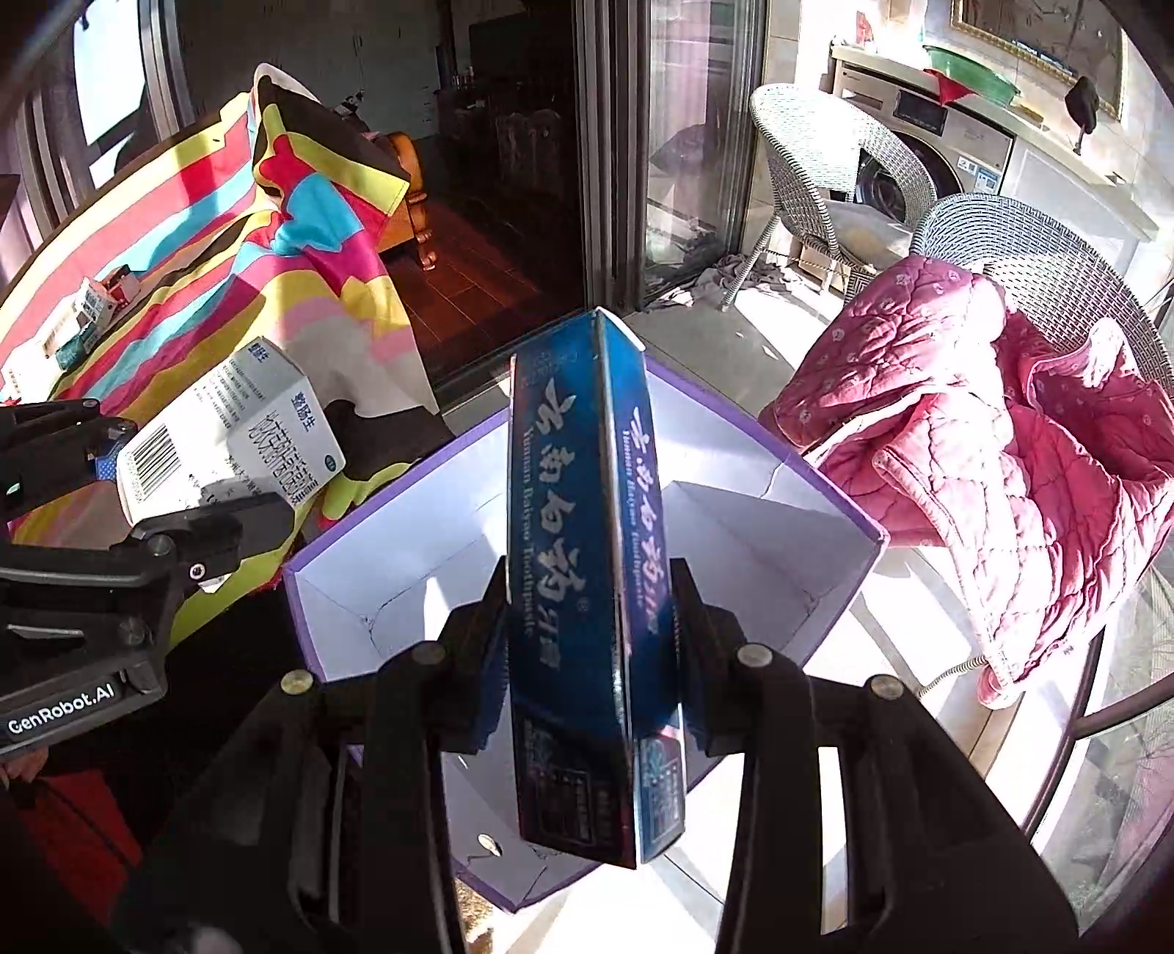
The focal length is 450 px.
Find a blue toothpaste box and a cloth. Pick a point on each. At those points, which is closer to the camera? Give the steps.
Blue toothpaste box: pixel (593, 641), depth ≈ 8.0 cm
Cloth: pixel (952, 455), depth ≈ 37.6 cm
Comparison: 8.0 < 37.6
Answer: blue toothpaste box
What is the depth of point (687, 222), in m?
1.305
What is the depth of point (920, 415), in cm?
41.5
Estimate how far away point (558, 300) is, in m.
1.350
